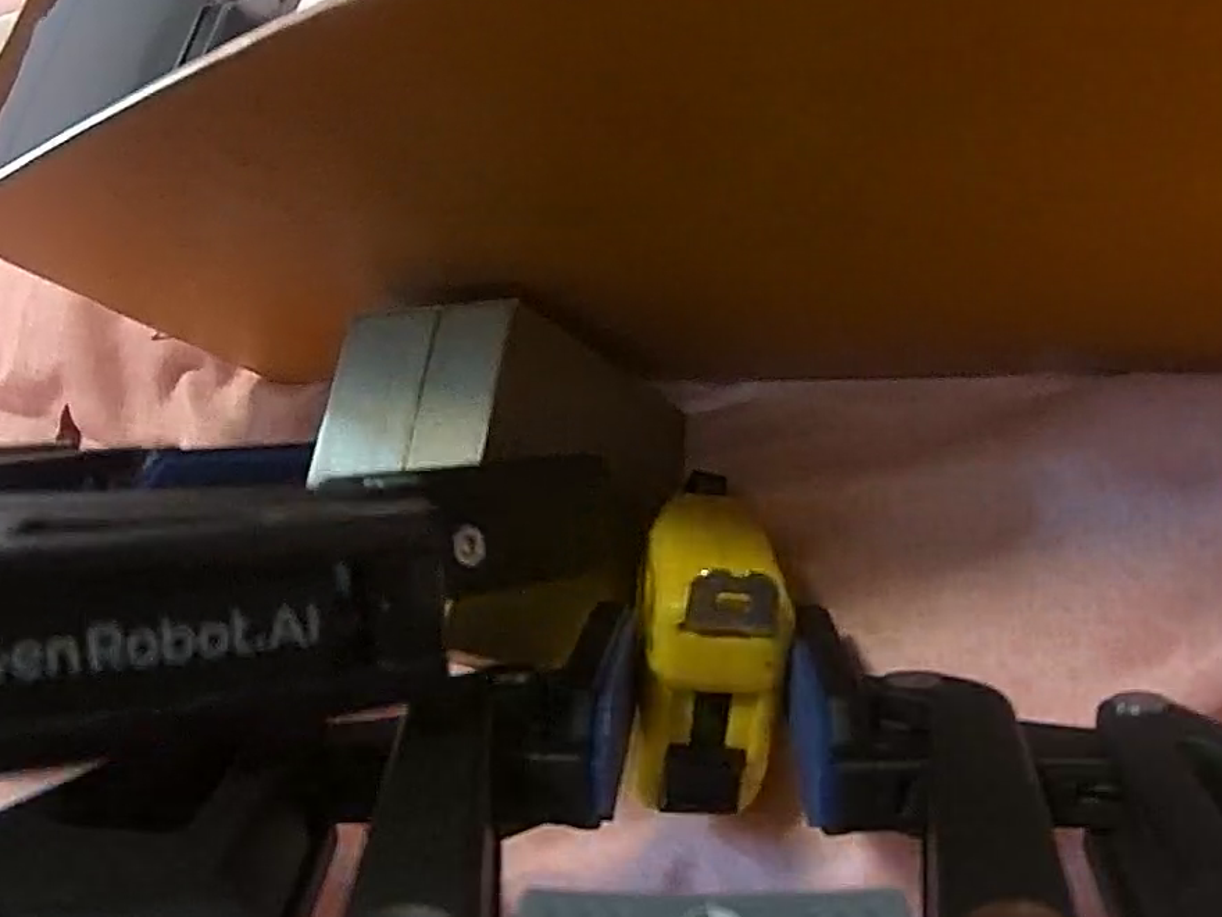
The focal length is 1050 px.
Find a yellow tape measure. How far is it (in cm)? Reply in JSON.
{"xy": [711, 645], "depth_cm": 12.0}
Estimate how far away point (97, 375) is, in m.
0.28
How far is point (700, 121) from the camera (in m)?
0.11
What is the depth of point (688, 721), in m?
0.12
